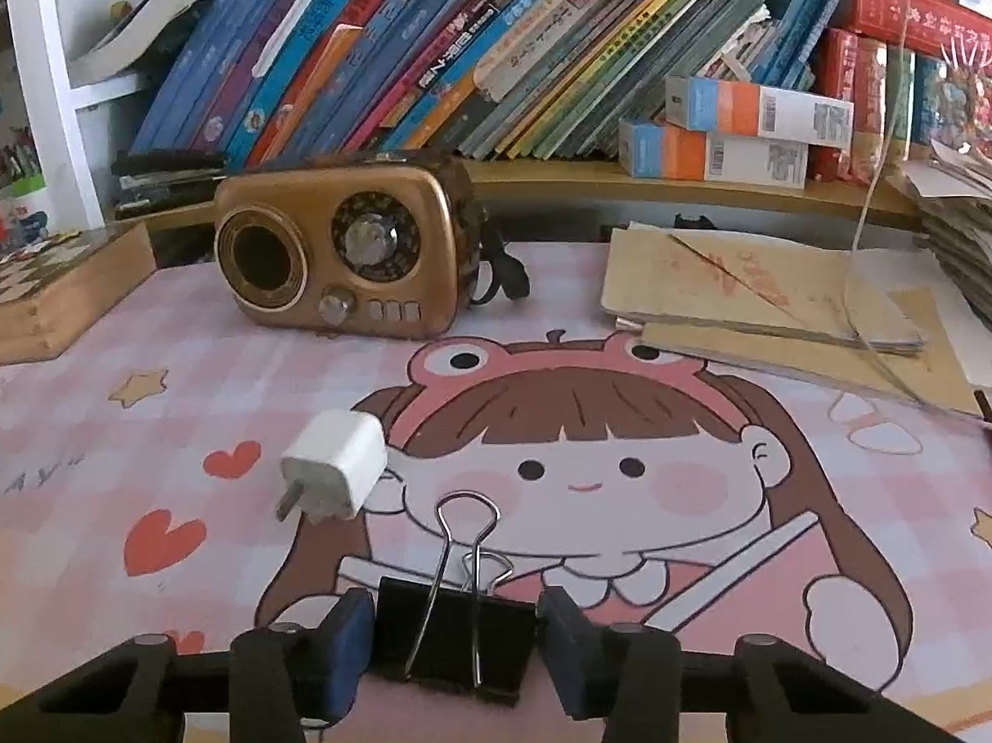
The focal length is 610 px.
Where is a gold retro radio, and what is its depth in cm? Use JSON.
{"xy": [344, 239], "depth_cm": 27.3}
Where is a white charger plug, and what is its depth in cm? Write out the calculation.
Pixel: (335, 465)
Endpoints: (329, 517), (338, 409)
Span in the image = √((338 − 329)² + (517 − 409)²) = 108 px
Actual span ≈ 3.7 cm
Depth = focal length × actual span ÷ span in the image = 610 × 3.7 ÷ 108 = 20.9 cm
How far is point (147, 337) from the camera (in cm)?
33.9
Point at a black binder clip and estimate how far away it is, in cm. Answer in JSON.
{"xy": [455, 636], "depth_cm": 16.0}
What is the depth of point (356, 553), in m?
0.194
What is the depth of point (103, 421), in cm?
27.0
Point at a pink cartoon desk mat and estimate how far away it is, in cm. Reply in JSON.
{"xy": [639, 485], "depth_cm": 20.8}
